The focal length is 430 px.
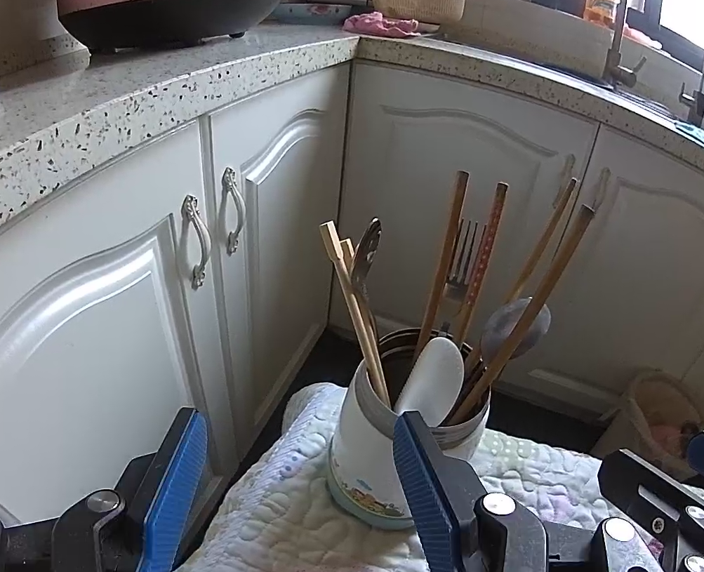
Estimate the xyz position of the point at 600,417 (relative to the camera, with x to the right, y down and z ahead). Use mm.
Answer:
(599, 292, 871)

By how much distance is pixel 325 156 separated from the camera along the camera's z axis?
2.438ft

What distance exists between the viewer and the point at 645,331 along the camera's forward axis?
800 mm

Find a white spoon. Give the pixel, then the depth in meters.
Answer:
(434,375), 0.242 meters

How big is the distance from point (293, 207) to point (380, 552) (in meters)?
0.518

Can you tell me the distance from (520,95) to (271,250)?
0.493m

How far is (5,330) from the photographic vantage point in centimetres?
21.9

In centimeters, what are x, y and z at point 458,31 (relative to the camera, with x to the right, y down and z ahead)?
(33.0, -73.8, 108.1)

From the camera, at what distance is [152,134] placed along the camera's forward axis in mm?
287

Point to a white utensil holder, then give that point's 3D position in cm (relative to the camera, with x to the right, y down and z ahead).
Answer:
(367, 463), at (1.2, 10.9, 25.3)

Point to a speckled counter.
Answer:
(79, 119)

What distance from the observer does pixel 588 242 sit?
75.7 cm

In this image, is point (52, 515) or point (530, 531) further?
point (52, 515)

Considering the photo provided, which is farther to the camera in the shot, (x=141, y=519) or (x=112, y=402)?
(x=112, y=402)

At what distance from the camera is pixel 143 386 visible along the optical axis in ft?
1.301

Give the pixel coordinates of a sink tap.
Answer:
(619, 25)

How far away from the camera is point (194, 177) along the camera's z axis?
15.38 inches

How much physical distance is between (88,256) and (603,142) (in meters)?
0.773

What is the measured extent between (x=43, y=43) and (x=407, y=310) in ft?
3.105

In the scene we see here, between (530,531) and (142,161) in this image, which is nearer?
(530,531)

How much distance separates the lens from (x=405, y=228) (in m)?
0.890
